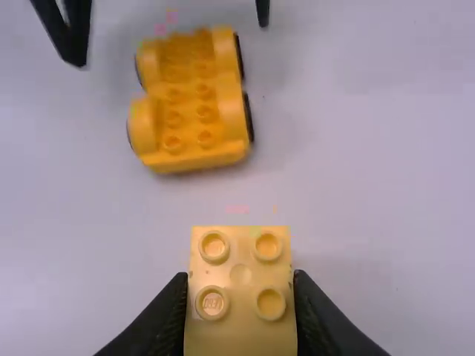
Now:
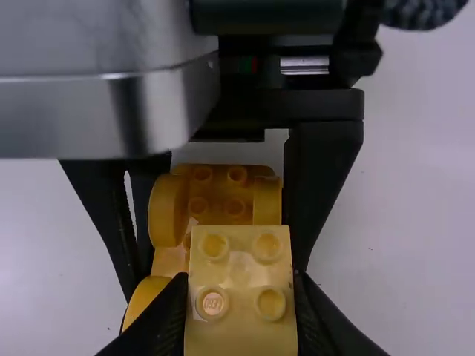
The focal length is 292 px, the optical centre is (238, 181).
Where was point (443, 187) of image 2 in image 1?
[355, 32]
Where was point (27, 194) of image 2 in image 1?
[27, 95]
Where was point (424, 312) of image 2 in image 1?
[342, 106]
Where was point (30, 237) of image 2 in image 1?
[34, 119]
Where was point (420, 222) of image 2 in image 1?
[337, 56]
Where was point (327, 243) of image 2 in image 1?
[267, 80]
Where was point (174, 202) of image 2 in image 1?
moved
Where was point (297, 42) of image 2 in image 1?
out of view
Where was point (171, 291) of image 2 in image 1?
on the gripper
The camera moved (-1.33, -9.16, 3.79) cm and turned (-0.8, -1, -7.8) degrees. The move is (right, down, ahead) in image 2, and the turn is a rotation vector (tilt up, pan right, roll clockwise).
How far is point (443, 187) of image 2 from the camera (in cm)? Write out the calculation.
In image 1: (355, 32)
Lens distortion: small
Without the rotation = (355, 32) rotated by (0.8, 1, 7.8) degrees = (382, 44)
Parallax in y = 44 - 187 = -143 px
Pixels from centre = 44 - 181 = -137 px
Depth = (focal length × move down - pixels from centre × move ahead) / parallax = (292 × (-9.16) - (-137) × 3.79) / (-143) = (-2674.72 - (-519.23)) / (-143) = -2155.49 / (-143) = 15.1 cm
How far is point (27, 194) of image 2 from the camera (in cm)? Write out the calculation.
In image 1: (27, 95)
Lens distortion: small
Without the rotation = (27, 95) rotated by (0.8, 1, 7.8) degrees = (47, 64)
Parallax in y = 64 - 194 = -130 px
Pixels from centre = 64 - 181 = -117 px
Depth = (focal length × move down - pixels from centre × move ahead) / parallax = (292 × (-9.16) - (-117) × 3.79) / (-130) = (-2674.72 - (-443.43)) / (-130) = -2231.29 / (-130) = 17.2 cm
